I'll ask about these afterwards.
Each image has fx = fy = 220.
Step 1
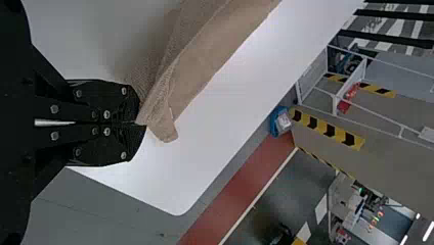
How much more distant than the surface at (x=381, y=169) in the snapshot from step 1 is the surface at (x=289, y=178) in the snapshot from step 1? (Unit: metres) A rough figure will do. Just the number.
1.5
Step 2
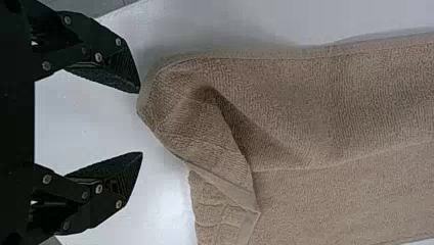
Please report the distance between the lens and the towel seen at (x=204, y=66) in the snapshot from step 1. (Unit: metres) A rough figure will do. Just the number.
0.4
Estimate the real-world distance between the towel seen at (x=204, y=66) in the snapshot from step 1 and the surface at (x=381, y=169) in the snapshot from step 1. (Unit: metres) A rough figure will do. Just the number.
2.3
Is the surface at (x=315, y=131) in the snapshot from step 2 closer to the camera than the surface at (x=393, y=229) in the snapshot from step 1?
Yes.
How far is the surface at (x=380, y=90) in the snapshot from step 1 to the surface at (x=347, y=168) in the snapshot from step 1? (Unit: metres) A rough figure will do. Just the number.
0.9
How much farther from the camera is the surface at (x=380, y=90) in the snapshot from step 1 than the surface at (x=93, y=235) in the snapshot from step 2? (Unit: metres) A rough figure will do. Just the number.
2.0
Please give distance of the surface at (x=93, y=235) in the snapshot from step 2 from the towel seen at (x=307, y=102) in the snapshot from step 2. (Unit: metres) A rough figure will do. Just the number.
0.3
